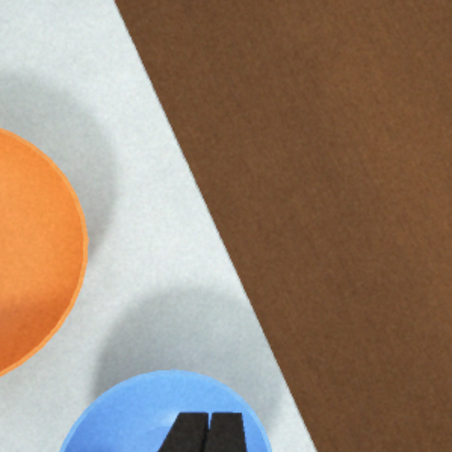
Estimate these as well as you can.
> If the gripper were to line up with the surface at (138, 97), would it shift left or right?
Left
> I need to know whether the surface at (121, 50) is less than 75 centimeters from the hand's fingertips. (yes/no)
Yes
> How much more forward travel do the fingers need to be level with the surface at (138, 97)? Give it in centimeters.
31.1 centimeters
